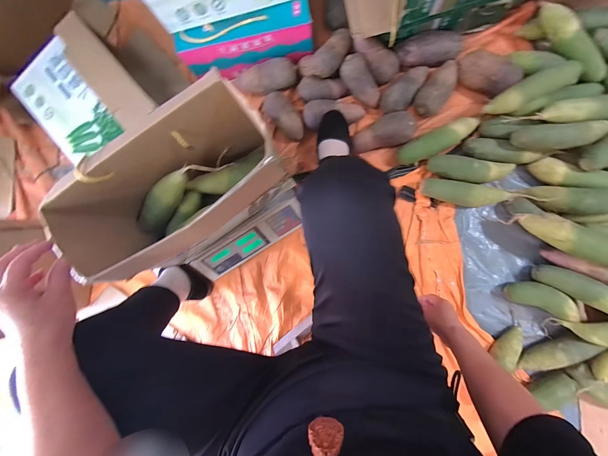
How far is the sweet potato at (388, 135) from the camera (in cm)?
65.9
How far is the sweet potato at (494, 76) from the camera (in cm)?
63.1
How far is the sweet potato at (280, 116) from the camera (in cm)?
69.8
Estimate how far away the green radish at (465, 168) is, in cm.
63.6
